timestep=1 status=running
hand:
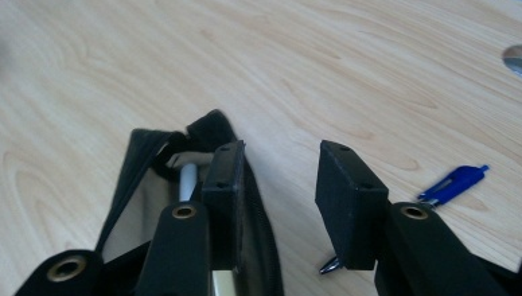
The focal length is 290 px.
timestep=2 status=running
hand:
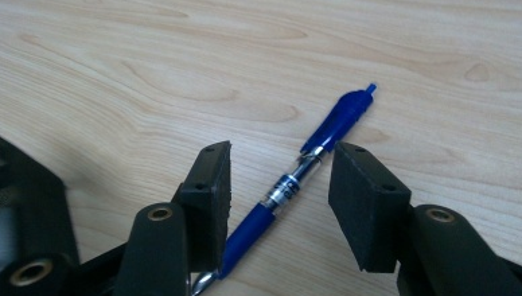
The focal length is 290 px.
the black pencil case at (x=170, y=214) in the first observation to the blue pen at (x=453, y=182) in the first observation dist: 21.5 cm.
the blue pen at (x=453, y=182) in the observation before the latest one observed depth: 21.2 cm.
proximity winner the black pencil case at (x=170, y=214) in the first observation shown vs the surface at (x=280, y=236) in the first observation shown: The black pencil case at (x=170, y=214) in the first observation shown.
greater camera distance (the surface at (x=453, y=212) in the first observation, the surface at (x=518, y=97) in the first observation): The surface at (x=518, y=97) in the first observation.
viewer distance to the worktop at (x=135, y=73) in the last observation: 20.9 cm.
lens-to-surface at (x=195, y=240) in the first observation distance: 6.1 cm.
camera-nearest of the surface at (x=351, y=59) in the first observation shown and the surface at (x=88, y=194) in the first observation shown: The surface at (x=88, y=194) in the first observation shown.
